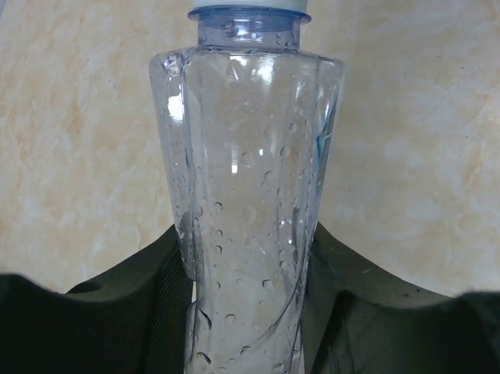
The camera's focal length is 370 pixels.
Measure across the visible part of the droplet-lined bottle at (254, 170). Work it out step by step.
Real size ~ 4.2 cm
Endpoints: (166, 170), (324, 170)
Size in the image = 324 - 166 = 158 px
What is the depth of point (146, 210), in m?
0.330
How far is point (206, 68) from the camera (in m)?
0.082
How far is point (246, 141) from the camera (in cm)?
8.5
